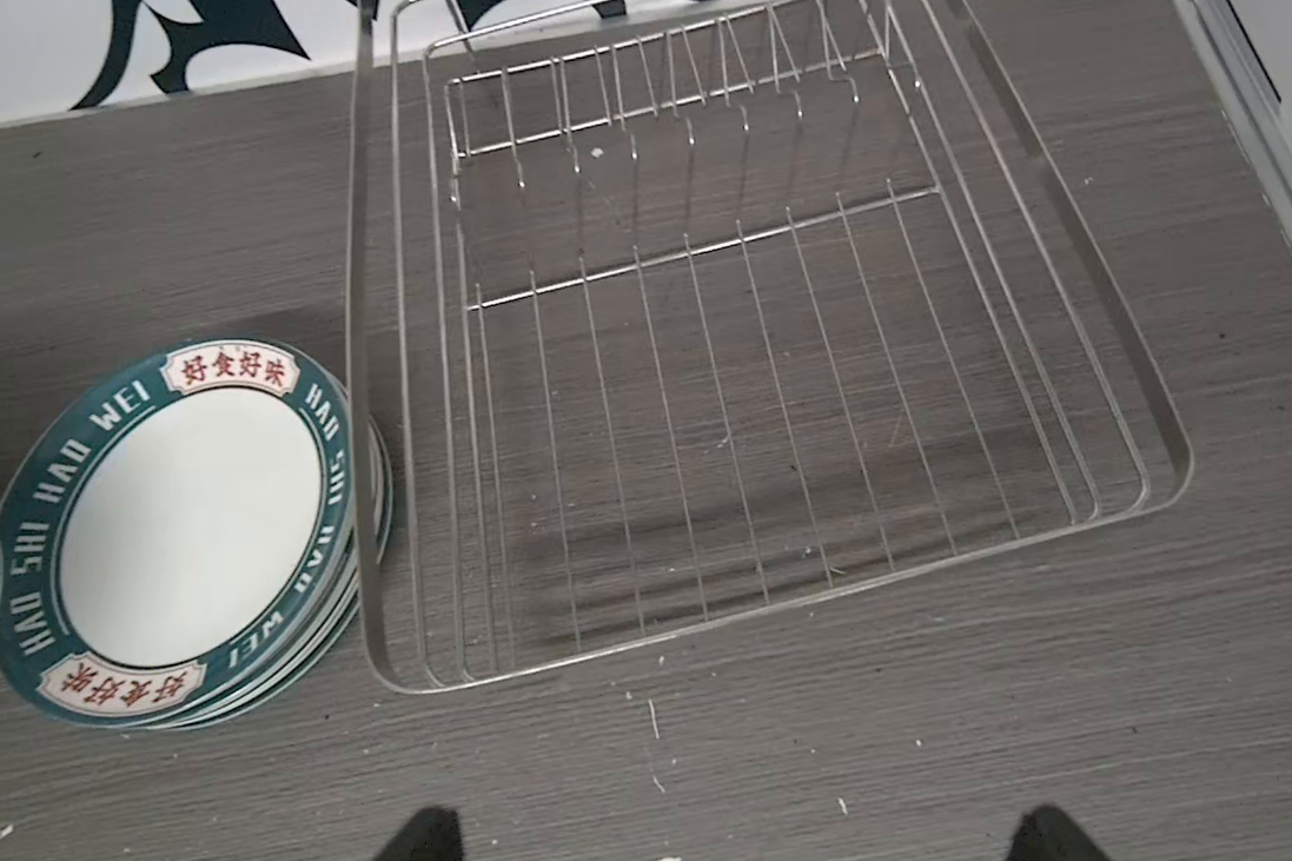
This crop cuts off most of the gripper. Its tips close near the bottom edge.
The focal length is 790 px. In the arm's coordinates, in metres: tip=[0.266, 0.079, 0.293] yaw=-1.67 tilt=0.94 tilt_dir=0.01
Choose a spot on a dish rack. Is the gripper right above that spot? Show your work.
Dish rack: pixel (756, 329)
Where the gripper would land: (825, 825)
Error right in the image ≈ -0.027 m
Error up in the image ≈ 0.239 m
Image right, in the arm's axes = (cos(yaw), sin(yaw)) = (cos(-1.67), sin(-1.67)) = (-0.099, -0.995)
Image up, in the arm's axes = (-sin(yaw), cos(yaw)) = (0.995, -0.099)
Move = error right × image right + error up × image up = -0.027 × (-0.099, -0.995) + 0.239 × (0.995, -0.099) = (0.240, 0.003) m
Goal = tip + move = (0.266, 0.079) + (0.240, 0.003) = (0.506, 0.082) m
Distance to move = √(0.240² + 0.003²) = 0.240 m
Lined up (within 0.02 m)? 0.240 ≥ 0.02, so no
